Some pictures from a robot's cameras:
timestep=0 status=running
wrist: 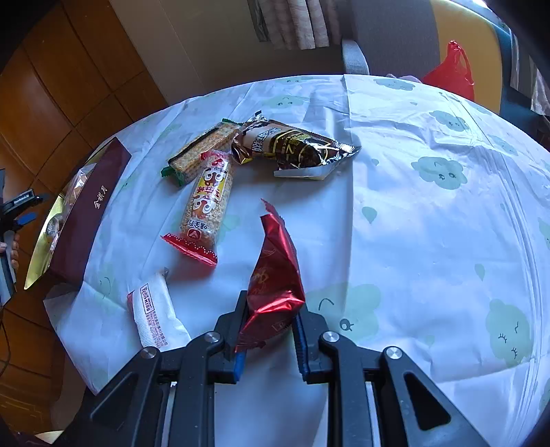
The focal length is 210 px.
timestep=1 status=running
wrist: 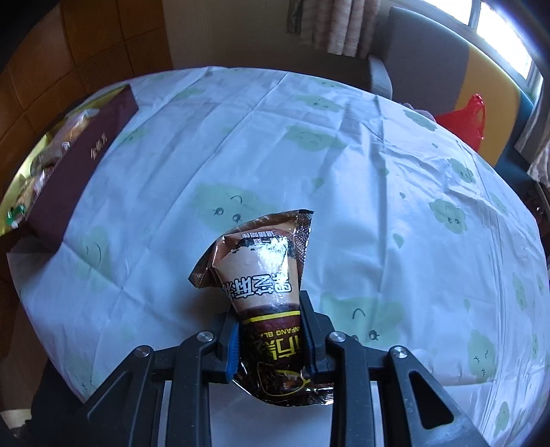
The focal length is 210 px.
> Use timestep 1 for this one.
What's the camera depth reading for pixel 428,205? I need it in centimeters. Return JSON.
{"estimate_cm": 17.1}
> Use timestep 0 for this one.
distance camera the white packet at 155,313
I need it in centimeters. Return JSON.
{"estimate_cm": 12.4}
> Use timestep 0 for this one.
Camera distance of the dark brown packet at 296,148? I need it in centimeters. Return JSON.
{"estimate_cm": 16.2}
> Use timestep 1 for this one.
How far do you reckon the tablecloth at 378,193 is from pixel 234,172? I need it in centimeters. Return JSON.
{"estimate_cm": 13.3}
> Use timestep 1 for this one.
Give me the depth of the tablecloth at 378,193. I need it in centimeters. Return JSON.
{"estimate_cm": 17.3}
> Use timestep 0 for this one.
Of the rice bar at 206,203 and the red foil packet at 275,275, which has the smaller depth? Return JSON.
{"estimate": "red foil packet"}
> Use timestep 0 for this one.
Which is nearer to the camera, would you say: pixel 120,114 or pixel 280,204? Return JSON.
{"estimate": "pixel 280,204"}
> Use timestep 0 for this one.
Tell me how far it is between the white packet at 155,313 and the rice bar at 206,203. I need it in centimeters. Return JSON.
{"estimate_cm": 9.0}
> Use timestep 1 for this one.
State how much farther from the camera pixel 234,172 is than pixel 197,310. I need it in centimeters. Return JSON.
{"estimate_cm": 5.7}
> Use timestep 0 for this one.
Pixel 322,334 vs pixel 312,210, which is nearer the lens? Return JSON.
{"estimate": "pixel 322,334"}
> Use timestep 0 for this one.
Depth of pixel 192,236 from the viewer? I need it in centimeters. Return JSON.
{"estimate_cm": 14.6}
